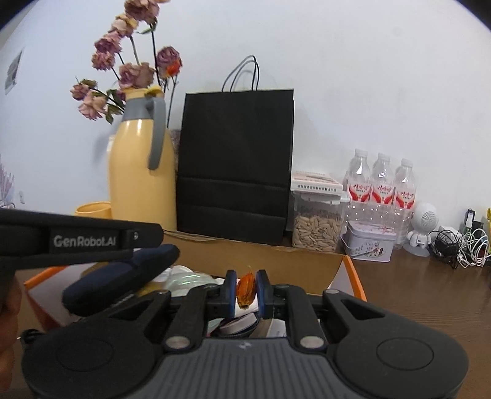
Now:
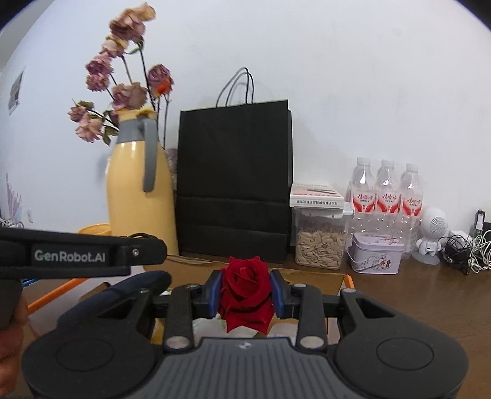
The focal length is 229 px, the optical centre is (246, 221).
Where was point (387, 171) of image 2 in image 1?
[383, 164]
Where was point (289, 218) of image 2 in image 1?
[287, 203]
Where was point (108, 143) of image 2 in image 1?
[111, 121]
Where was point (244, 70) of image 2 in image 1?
[251, 58]
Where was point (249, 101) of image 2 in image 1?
[254, 88]
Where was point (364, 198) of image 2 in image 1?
[360, 188]
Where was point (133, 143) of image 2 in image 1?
[140, 121]
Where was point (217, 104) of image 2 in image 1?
[223, 89]
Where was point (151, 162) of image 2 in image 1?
[158, 140]
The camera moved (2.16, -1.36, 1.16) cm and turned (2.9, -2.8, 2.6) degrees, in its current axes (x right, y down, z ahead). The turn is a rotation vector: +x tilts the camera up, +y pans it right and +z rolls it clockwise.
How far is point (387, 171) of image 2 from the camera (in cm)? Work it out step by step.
Same point in image 1: (383, 164)
Lens distortion: too large to triangulate
Depth by eye: about 44.5 cm
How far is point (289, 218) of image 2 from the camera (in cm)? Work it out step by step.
Same point in image 1: (287, 203)
Lens distortion: small
With the camera's turn undone = (287, 203) rotated by (-2.9, 2.8, -2.6) degrees = (298, 212)
Parallax in x = 298 - 289 = 9 px, too small to triangulate
Depth by eye: about 44.8 cm
